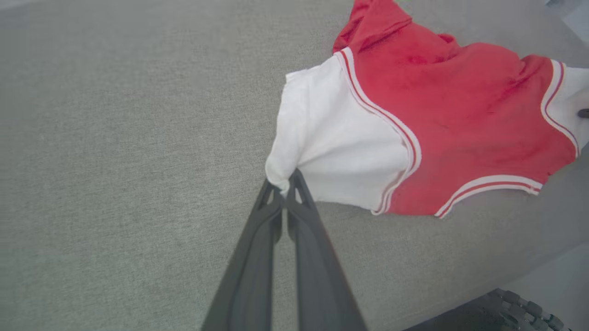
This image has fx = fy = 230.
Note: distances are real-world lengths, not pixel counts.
What distance separates pixel (x=189, y=23) from pixel (x=116, y=23)? Roughly is fine. Say it as you would aloud.
Answer:
nine centimetres
Is pixel (x=139, y=66) more than 36 centimetres from where the picture was taken?
Answer:
no
How much is the distance from pixel (x=139, y=66) to pixel (x=74, y=119)? Roughly is fine. Say it as you would aloud.
Answer:
nine centimetres
Is pixel (x=189, y=23) nearer the camera than pixel (x=136, y=317) is?
Answer:
no
What depth does the camera see pixel (x=116, y=23) at? Roughly is fine. Say it as you would aloud.
Answer:
twenty-seven centimetres
